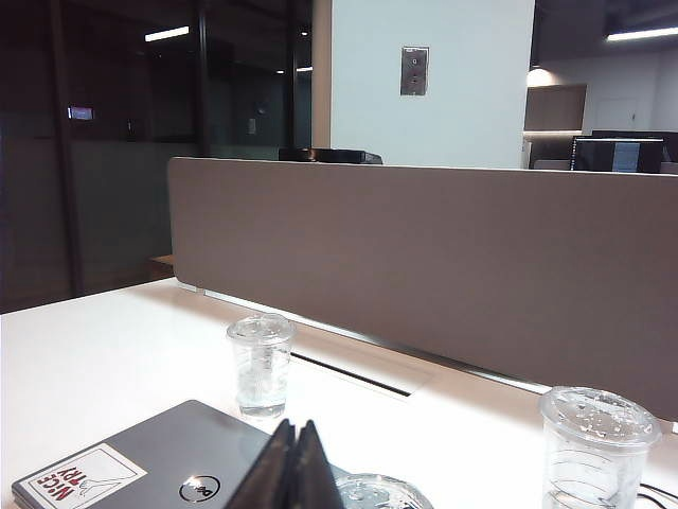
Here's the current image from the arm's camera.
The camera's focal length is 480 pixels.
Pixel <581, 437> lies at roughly 0.39 m from the camera.
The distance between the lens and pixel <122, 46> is 3.53 m.
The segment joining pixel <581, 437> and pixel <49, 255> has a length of 3.65 m.
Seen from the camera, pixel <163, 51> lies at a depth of 3.79 m.
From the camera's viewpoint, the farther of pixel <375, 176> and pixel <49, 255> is pixel <49, 255>.
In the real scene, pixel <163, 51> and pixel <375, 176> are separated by 3.60 m, point to point.
